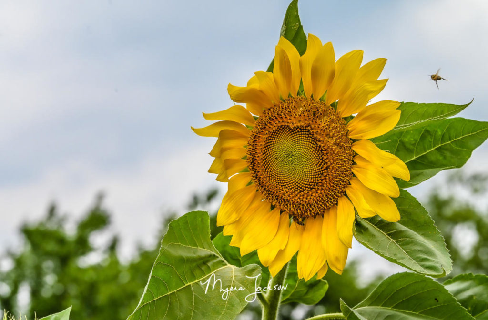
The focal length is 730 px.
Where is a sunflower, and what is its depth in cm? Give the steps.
Position in the image: (305, 157)
Edge pixels: (276, 274), (330, 44)
Apparent size = sqrt((330 - 276)^2 + (274 - 44)^2) = 236 px
True size ≈ 18.0 cm
Depth = focal length * true size / apparent size = 730 * 18.0 / 236 = 55.7 cm
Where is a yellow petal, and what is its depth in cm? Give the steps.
Position in the image: (333, 242)
Edge pixels: (328, 209), (339, 274)
Apparent size = sqrt((339 - 328)^2 + (274 - 209)^2) = 66 px
True size ≈ 4.8 cm
Depth = focal length * true size / apparent size = 730 * 4.8 / 66 = 53.1 cm
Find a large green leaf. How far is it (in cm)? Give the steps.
Position in the image: (290, 281)
Edge pixels: (213, 241), (321, 298)
Apparent size = sqrt((321 - 213)^2 + (298 - 241)^2) = 122 px
True size ≈ 10.8 cm
Depth = focal length * true size / apparent size = 730 * 10.8 / 122 = 64.6 cm
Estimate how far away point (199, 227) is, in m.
0.576
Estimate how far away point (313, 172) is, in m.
0.562
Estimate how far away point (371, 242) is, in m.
0.517
